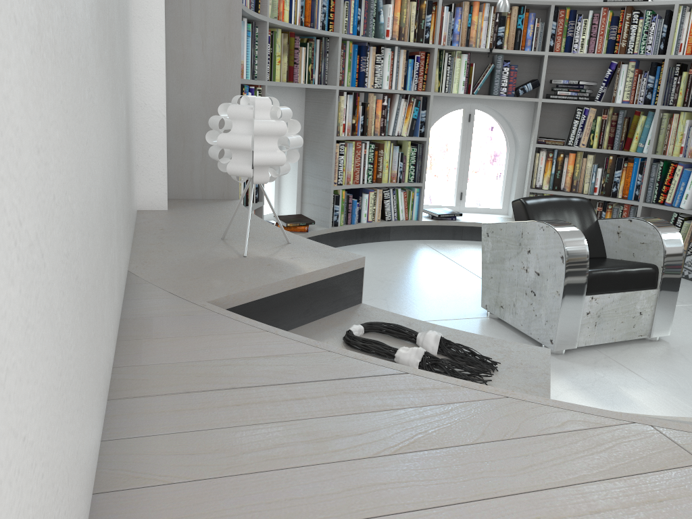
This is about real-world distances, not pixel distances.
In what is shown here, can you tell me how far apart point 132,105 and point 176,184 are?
0.62m

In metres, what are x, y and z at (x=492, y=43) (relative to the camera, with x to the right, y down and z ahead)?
(1.24, -1.67, 5.05)

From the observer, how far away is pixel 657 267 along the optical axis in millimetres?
3222

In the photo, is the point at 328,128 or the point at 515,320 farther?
the point at 328,128

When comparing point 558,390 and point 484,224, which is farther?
point 484,224

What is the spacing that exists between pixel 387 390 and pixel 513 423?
24 centimetres

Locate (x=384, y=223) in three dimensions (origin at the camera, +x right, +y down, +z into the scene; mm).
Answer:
(329, -157, 5159)

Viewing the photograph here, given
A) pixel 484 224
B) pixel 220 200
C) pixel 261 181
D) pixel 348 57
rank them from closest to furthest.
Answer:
pixel 261 181 < pixel 220 200 < pixel 484 224 < pixel 348 57

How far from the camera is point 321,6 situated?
4.32m

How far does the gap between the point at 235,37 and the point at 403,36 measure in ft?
7.70

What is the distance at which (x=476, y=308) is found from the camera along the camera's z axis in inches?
145

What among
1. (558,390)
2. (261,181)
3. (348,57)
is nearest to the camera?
(261,181)

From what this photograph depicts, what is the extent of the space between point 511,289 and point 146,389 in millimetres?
2565

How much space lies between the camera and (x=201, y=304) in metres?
1.56

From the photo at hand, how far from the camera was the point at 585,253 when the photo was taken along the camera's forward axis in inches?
117

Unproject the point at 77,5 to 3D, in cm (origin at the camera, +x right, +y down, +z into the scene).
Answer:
(-34, -30, 76)

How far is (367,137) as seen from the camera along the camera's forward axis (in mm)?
4862

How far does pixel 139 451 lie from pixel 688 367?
9.65 feet

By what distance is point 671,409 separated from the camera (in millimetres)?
2587

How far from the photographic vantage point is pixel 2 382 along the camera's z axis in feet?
1.24

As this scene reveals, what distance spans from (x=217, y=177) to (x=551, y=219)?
5.77 feet

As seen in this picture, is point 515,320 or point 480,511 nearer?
point 480,511

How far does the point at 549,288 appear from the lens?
9.99 feet
